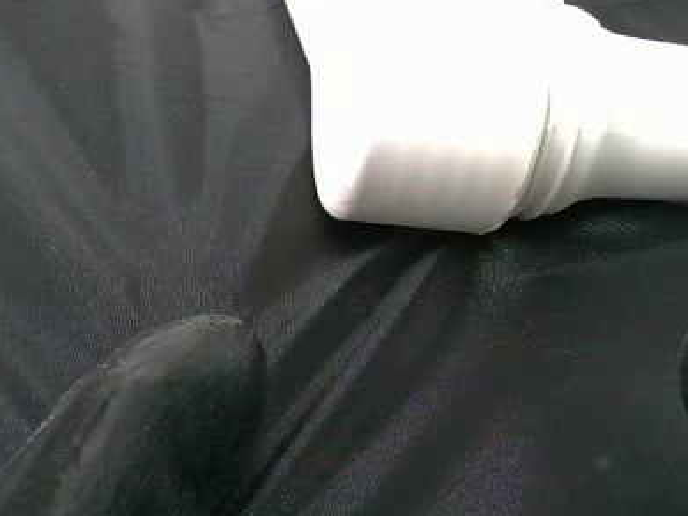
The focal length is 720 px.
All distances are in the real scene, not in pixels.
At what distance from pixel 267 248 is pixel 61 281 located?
3.5cm

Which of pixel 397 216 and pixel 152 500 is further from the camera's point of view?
pixel 397 216

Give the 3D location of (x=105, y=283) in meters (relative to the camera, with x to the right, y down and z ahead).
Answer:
(-0.038, 0.004, 0.120)

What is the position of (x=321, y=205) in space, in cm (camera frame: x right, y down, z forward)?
(-0.4, -1.0, 14.4)

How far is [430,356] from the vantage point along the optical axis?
0.421 ft

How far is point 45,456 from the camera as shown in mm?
65

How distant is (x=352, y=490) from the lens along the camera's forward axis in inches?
4.15

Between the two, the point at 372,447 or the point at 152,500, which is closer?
the point at 152,500

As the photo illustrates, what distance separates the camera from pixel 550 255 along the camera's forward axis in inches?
6.08

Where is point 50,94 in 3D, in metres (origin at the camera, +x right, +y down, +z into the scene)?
(-0.059, -0.033, 0.155)

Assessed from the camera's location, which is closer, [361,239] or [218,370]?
[218,370]

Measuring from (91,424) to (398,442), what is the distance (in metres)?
0.06

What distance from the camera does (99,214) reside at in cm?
13.2

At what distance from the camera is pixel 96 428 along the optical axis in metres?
0.07

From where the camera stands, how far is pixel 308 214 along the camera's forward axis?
143mm

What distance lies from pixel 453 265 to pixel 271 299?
3.9 centimetres

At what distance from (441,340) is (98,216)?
2.54 inches

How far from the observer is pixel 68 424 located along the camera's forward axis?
0.07 meters

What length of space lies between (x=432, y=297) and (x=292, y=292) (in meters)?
0.03

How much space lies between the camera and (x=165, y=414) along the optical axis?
73 millimetres

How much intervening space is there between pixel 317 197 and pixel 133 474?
0.285 ft
